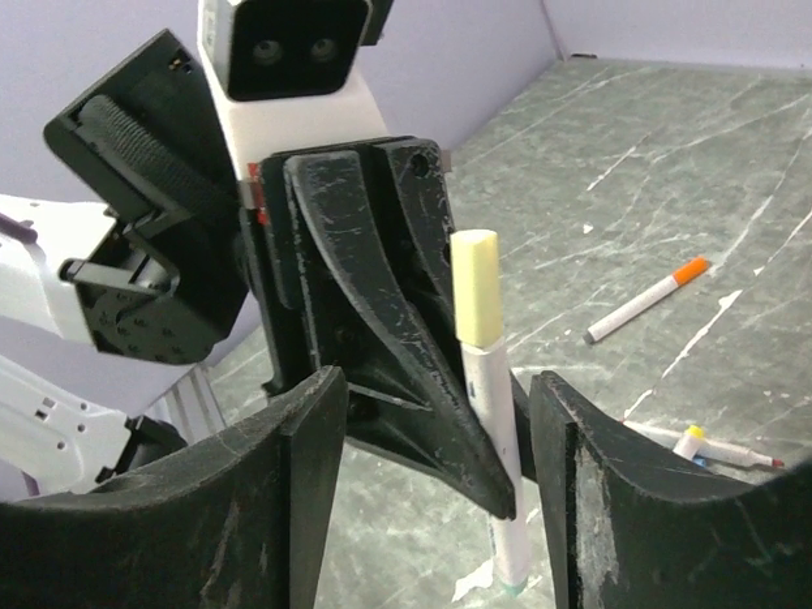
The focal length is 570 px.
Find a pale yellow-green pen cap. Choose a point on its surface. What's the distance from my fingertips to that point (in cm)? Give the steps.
Where the fingertips would meet: at (439, 381), depth ~ 14.9 cm
Pale yellow-green pen cap: at (476, 274), depth ~ 15.0 cm
Ahead = object depth - fingertip depth = 15.0 - 14.9 = 0.1 cm
Right of the fingertips ~ 1.0 cm
Down from the fingertips ~ -2.8 cm
Distance = sqrt(ahead**2 + right**2 + down**2) = sqrt(0.1**2 + 1.0**2 + (-2.8)**2) = 3.0 cm
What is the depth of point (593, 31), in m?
0.824
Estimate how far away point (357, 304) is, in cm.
17.3
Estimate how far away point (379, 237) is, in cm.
19.3
